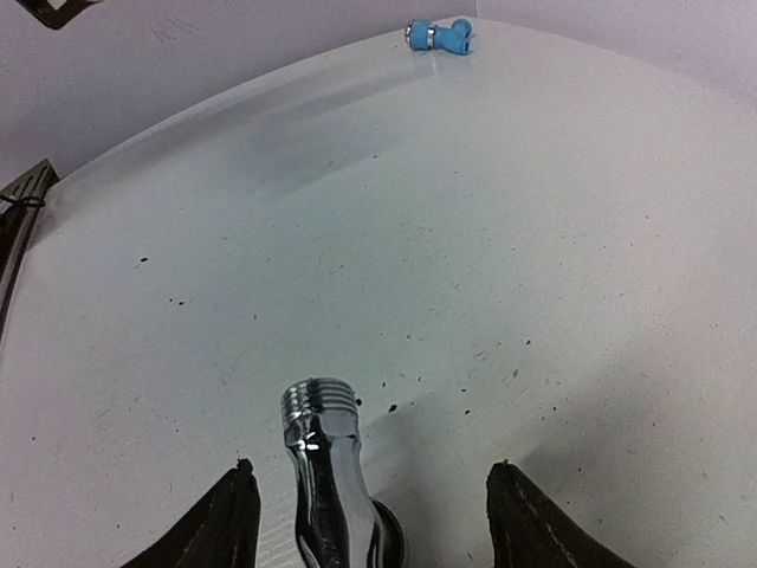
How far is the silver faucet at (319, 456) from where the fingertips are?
1.9cm
